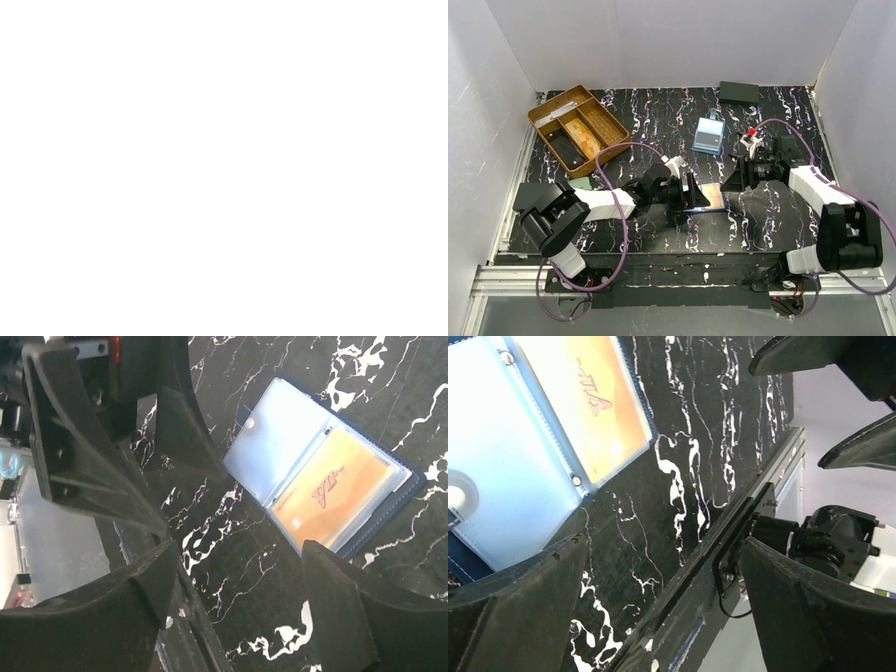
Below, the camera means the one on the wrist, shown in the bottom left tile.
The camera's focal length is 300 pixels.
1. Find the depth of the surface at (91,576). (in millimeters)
537 mm
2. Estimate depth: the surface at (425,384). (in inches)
7.5 in
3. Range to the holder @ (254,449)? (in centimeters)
27.1 cm
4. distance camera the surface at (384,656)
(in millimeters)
62 mm
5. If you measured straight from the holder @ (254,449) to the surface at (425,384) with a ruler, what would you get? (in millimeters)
135 mm
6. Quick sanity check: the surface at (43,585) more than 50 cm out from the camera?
Yes
